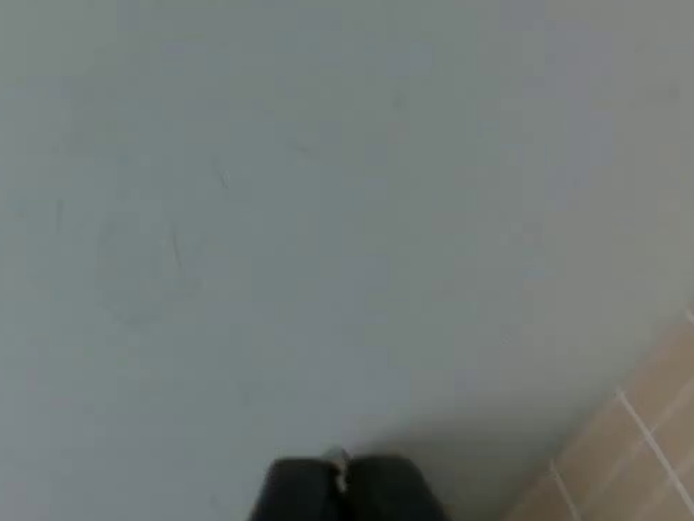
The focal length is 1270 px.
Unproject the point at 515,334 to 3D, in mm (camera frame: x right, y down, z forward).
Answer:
(80, 35, 609)

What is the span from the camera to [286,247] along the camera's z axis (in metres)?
0.590

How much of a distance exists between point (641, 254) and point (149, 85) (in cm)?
23.8

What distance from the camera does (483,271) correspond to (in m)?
0.598

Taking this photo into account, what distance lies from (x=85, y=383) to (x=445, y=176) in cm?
19.9

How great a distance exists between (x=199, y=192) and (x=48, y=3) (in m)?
0.106

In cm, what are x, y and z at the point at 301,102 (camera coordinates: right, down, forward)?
(-2.0, -7.1, 56.5)

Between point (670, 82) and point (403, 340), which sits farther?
point (403, 340)

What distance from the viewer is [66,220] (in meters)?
0.581

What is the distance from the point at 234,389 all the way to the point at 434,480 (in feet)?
0.362

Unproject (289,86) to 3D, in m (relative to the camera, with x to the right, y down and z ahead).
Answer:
(-0.026, -0.077, 0.563)

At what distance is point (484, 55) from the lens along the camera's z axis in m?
0.562

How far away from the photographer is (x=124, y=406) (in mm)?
617

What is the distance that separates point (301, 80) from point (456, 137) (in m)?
0.074

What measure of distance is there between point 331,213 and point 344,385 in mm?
88

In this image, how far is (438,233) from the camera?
591 mm

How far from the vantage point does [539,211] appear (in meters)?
0.588

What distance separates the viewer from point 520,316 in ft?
1.990

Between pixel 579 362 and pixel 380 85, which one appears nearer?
pixel 380 85

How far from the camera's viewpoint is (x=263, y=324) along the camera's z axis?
0.604 metres

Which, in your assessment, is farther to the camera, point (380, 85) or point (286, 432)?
point (286, 432)
